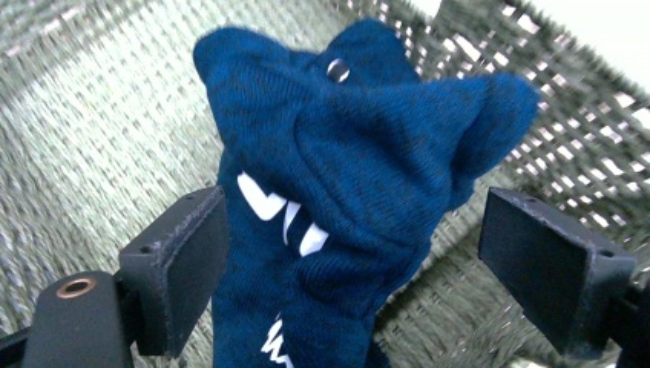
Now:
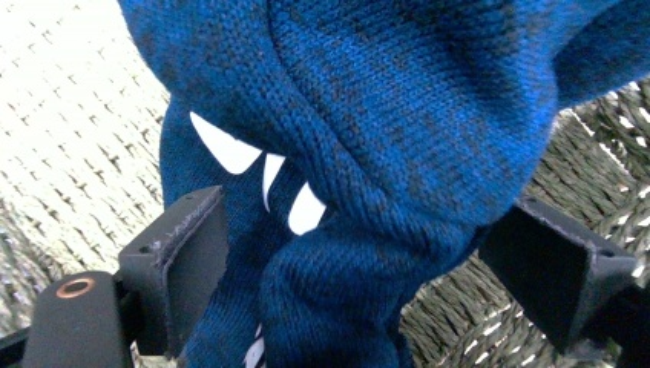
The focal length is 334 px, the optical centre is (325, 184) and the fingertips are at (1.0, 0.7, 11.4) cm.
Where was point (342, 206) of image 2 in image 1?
[329, 228]
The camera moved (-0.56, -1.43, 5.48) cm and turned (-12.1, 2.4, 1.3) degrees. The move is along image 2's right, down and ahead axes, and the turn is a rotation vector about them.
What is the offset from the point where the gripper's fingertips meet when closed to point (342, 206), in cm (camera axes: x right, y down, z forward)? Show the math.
In image 1: (329, 228)
Lens distortion: small
Without the rotation = (329, 228) rotated by (12.1, -2.4, -1.3) degrees = (315, 157)
Parallax in y = 157 − 206 = -49 px
Pixels from centre = 157 − 184 = -27 px
Depth = (focal length × move down − pixels from centre × move ahead) / parallax = (334 × (-1.43) − (-27) × 5.48) / (-49) = (-477.62 − (-147.96)) / (-49) = -329.66 / (-49) = 6.7 cm
Right of the camera = (x − centre x) × depth / focal length = (342 − 325) × 6.7 / 334 = 0.3 cm
Down from the camera = (y − centre y) × depth / focal length = (206 − 184) × 6.7 / 334 = 0.4 cm
From the fingertips = (right, down, depth) − fingertips = (0.3, 0.4, 6.7) − (1.0, 0.7, 11.4) = (-0.7, -0.3, -4.7) cm
Between the fingers? maybe
